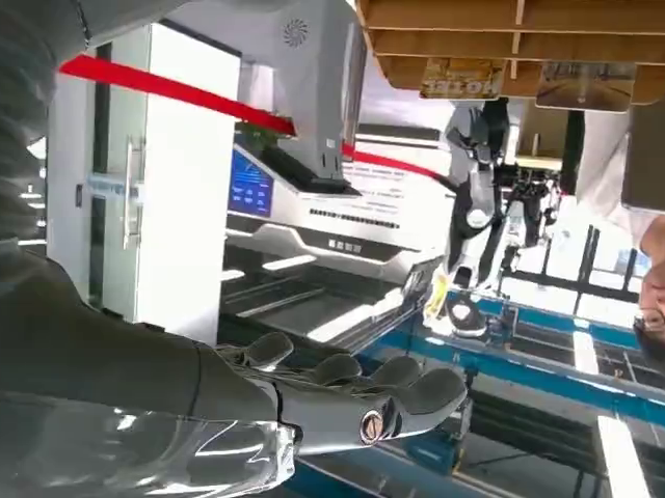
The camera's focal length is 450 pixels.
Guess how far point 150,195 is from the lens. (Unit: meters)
It's about 3.362 meters away.
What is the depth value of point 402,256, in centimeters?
About 813.4 centimeters from the camera.
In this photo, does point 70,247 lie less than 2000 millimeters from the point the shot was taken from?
No.
